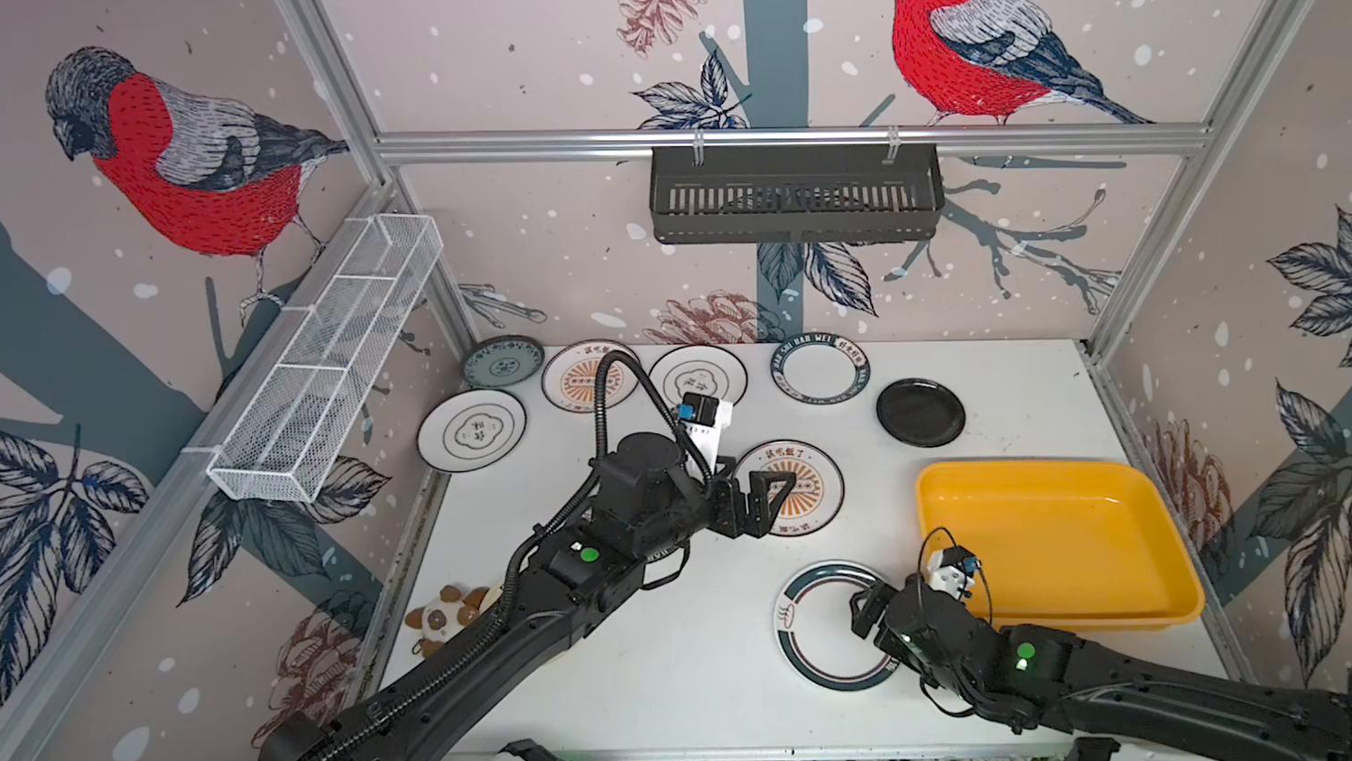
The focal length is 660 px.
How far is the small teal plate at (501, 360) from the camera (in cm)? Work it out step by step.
Physical size ≈ 14.6 cm
Edge pixels: (462, 375), (540, 345)
Size in the image = √((540 − 462)² + (375 − 345)²) = 84 px
Depth = focal length × physical size ÷ size in the image = 660 × 14.6 ÷ 84 = 114.7 cm
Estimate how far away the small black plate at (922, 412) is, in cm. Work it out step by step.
Physical size ≈ 14.9 cm
Edge pixels: (881, 391), (962, 432)
Size in the image = √((962 − 881)² + (432 − 391)²) = 91 px
Depth = focal length × physical size ÷ size in the image = 660 × 14.9 ÷ 91 = 108.1 cm
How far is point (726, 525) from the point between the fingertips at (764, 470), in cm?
10.7
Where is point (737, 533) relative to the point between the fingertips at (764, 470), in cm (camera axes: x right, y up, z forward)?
-2.9, -5.4, -9.5
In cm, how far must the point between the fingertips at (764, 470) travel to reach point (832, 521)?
26.1
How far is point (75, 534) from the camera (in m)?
0.55
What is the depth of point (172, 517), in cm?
59.5
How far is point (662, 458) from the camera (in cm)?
58.8
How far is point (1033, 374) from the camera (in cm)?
118.6
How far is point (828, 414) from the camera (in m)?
1.14
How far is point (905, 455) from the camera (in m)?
1.08
